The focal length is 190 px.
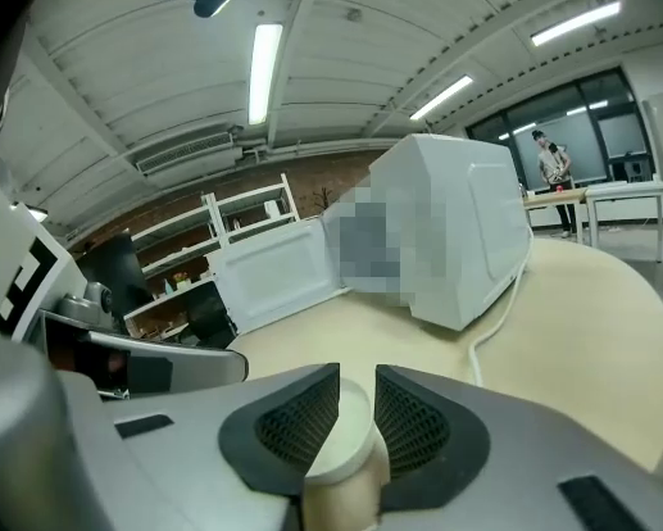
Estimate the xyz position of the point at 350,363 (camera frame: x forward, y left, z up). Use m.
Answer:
(0.260, -0.025, -0.142)

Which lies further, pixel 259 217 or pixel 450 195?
pixel 259 217

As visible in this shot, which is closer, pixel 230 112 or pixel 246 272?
pixel 246 272

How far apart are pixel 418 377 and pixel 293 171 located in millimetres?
3595

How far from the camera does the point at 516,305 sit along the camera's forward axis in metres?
0.209

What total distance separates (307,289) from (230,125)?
2.753 metres

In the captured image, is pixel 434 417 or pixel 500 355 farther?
pixel 500 355

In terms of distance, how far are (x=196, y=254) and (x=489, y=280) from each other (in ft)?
10.186

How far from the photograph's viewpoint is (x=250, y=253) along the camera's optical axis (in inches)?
21.22

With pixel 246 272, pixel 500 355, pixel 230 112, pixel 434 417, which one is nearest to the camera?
pixel 434 417

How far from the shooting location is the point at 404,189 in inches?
8.25

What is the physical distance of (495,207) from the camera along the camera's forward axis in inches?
8.70

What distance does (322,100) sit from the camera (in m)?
2.309

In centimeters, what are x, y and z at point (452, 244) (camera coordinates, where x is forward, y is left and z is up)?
(18.6, -13.0, 2.4)

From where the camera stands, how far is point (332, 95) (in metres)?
2.251

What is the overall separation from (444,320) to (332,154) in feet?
12.625

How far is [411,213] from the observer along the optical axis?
214 mm

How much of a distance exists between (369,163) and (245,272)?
3.889 metres

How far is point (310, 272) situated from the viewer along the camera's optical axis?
0.583 m

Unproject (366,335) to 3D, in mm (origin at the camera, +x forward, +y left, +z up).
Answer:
(320, -58, -121)

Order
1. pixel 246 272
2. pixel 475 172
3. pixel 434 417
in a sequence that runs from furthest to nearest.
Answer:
pixel 246 272
pixel 475 172
pixel 434 417

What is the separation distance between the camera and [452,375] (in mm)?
165

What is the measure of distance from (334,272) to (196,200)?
3184mm
